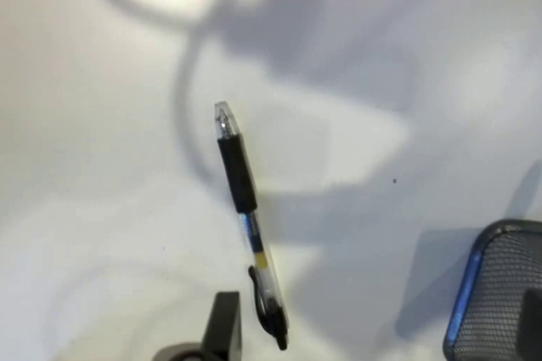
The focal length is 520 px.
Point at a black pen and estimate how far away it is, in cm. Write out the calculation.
Position in the image: (268, 300)
Edge pixels: (219, 102), (280, 348)
Span in the image = √((280 - 219)² + (348 - 102)²) = 253 px
Actual span ≈ 14.1 cm
Distance from the camera = focal length × actual span / span in the image = 520 × 14.1 / 253 = 29.0 cm
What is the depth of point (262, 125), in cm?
25.5
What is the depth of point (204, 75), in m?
0.245
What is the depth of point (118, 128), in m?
0.254
